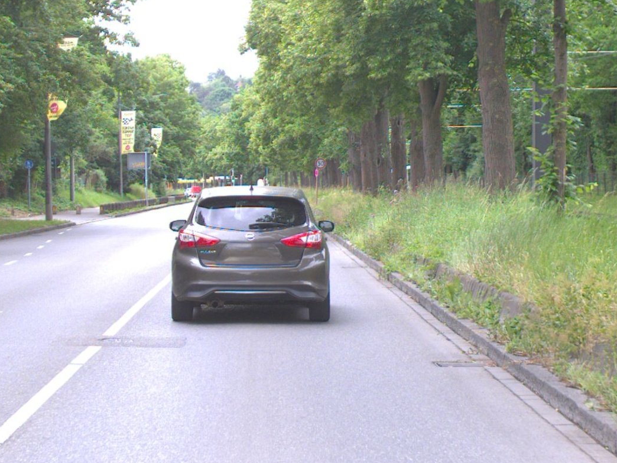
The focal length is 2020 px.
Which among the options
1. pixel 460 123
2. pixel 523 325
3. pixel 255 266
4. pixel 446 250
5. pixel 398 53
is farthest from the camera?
pixel 460 123

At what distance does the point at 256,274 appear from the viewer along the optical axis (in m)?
21.3

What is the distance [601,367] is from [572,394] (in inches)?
43.8

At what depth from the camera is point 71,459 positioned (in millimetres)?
11179

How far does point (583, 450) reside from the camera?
1172cm

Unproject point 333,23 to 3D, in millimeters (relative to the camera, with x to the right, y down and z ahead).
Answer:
(743, -6224, 60974)

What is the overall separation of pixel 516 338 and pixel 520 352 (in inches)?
48.2

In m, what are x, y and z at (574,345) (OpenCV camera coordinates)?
(1.94, 0.83, 14.82)

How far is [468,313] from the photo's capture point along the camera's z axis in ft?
72.2

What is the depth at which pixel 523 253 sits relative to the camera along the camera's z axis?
22047 mm

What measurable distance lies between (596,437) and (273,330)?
29.8ft

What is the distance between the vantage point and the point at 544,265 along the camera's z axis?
2046 centimetres

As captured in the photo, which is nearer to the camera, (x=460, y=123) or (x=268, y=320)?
(x=268, y=320)

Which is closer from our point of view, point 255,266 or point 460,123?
point 255,266

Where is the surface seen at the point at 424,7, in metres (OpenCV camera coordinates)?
(2.97, -5.73, 52.19)

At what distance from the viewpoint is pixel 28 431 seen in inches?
492

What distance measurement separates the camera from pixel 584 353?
14.7 meters

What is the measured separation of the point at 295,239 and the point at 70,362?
4832 millimetres

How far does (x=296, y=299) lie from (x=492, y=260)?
3817mm

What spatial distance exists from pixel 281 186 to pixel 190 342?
3685 mm

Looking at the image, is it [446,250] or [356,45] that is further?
[356,45]

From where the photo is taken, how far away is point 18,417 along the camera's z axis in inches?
517

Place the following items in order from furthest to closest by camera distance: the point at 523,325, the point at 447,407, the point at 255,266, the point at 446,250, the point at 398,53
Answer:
1. the point at 398,53
2. the point at 446,250
3. the point at 255,266
4. the point at 523,325
5. the point at 447,407
